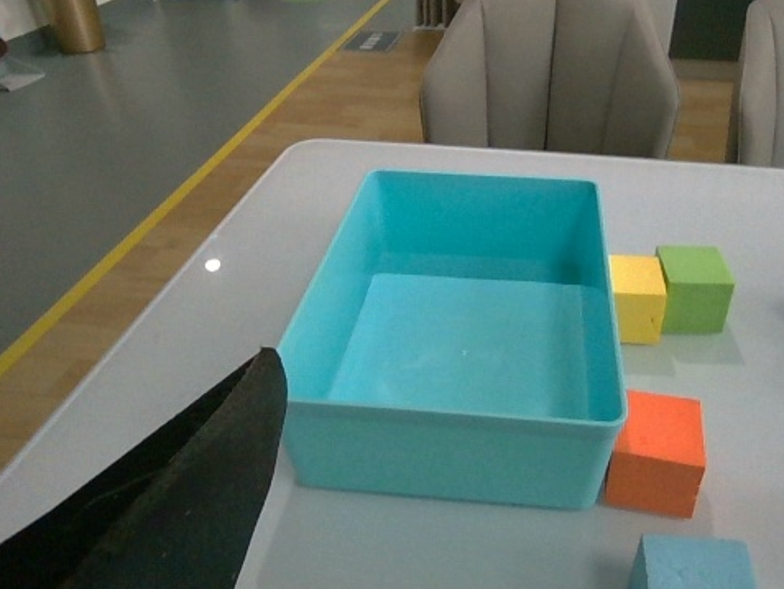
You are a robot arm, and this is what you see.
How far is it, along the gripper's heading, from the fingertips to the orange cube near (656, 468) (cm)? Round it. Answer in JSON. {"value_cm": 22}
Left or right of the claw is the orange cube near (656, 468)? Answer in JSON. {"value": "right"}
